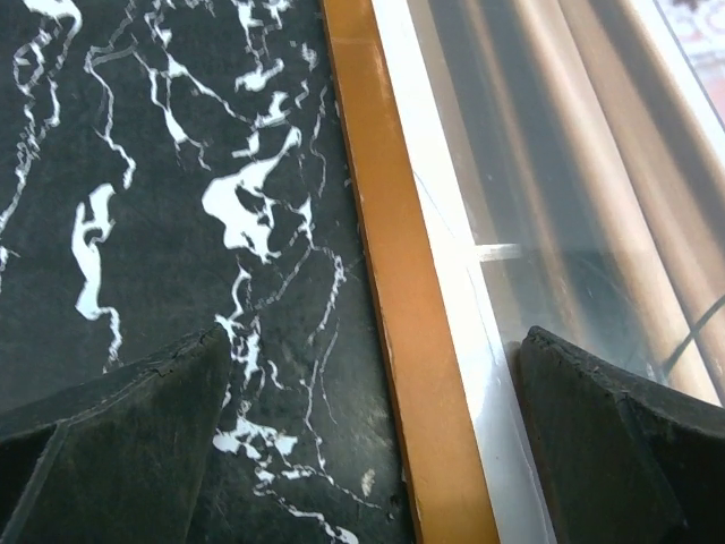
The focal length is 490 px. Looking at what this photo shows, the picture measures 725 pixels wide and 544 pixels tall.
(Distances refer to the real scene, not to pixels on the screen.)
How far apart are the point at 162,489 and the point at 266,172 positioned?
11.9cm

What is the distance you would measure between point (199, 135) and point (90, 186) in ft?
0.147

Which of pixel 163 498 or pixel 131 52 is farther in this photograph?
pixel 131 52

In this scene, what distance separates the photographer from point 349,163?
0.179 metres

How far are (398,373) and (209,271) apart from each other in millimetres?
78

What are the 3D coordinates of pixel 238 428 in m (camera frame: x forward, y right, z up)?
(0.152, -0.038, -0.048)

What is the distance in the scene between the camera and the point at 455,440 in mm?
132

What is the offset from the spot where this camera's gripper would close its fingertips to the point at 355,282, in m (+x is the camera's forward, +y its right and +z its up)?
(0.023, -0.006, 0.015)

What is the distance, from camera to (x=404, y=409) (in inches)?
5.33

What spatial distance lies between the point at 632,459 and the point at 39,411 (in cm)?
10.2

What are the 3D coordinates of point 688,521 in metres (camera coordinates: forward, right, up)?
(0.067, 0.047, -0.036)

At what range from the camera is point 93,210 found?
0.183 metres

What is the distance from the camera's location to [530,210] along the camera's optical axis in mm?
172

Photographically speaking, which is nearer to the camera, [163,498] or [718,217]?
[163,498]

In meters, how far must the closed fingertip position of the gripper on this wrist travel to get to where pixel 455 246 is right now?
0.043

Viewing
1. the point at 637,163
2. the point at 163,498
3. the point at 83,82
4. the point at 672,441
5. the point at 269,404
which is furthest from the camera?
the point at 83,82

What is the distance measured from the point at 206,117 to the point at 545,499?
18.3cm

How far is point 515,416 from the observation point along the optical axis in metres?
0.143

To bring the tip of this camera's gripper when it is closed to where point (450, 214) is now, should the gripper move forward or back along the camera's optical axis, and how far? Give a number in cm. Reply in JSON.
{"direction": "forward", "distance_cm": 2.1}

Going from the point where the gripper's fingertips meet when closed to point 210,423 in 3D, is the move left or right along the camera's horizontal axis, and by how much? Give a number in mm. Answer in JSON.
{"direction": "left", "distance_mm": 45}

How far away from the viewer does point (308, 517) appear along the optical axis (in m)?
0.142

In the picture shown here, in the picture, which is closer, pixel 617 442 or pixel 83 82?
pixel 617 442

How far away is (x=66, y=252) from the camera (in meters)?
0.176

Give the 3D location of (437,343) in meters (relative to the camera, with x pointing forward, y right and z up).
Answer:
(0.143, 0.022, -0.021)

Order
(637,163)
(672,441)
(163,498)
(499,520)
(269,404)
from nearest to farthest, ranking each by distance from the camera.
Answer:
(672,441), (163,498), (499,520), (269,404), (637,163)

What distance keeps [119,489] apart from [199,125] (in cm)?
14.8

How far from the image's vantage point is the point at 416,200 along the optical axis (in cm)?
16.3
